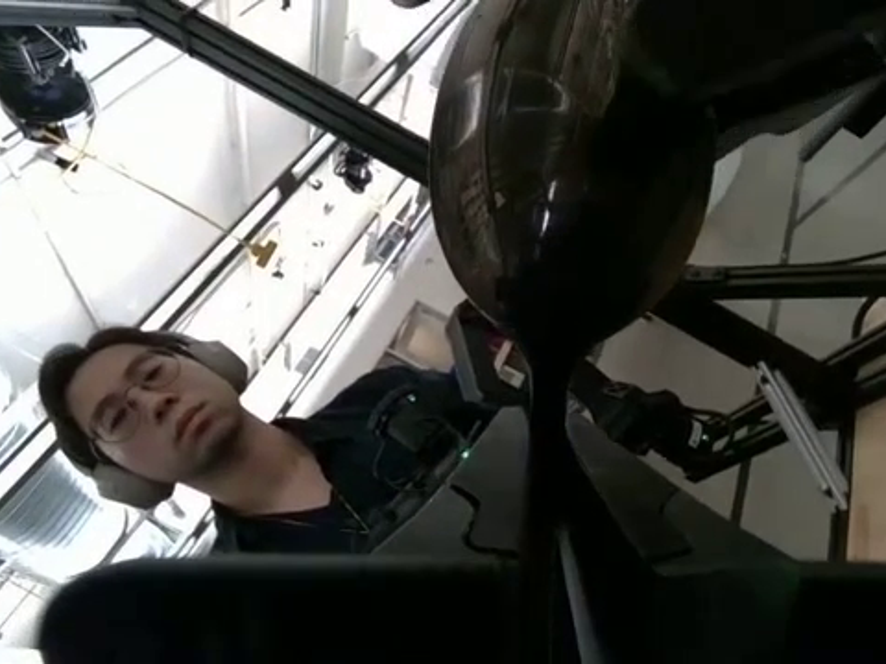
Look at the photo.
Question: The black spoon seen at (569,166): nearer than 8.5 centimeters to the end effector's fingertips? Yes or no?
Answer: Yes

